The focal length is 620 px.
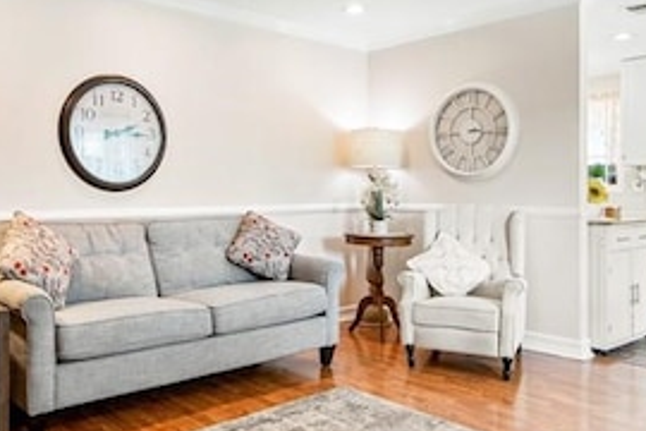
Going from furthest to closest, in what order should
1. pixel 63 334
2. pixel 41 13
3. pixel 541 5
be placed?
pixel 541 5, pixel 41 13, pixel 63 334

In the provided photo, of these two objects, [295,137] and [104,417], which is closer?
[104,417]

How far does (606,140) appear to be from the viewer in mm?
6816

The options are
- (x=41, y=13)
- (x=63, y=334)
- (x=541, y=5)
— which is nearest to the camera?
(x=63, y=334)

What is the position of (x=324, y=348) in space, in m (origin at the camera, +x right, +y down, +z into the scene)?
(-0.02, 0.80, 3.81)

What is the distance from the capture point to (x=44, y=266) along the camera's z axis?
2.88 metres

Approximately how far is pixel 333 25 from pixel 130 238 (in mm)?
2365

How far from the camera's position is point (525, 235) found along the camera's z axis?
439 cm

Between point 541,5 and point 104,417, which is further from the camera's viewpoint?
point 541,5

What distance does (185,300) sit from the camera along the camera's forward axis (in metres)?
3.30

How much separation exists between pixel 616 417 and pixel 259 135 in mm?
2799

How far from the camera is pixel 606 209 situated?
4.91m

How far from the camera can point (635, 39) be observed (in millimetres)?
5590

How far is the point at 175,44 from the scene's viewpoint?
4.02 metres

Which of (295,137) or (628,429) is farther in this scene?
(295,137)

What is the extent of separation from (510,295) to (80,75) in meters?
2.85

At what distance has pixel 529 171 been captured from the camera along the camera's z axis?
441 cm

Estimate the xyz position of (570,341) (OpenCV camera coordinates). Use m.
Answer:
(1.58, 0.81, 4.28)

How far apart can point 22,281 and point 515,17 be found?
3587 millimetres

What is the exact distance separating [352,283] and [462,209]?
1260mm

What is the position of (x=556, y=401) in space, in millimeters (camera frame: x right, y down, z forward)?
(1176, 952, 3386)

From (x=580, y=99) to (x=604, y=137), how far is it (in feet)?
9.82

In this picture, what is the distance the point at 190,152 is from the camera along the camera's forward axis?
4117mm
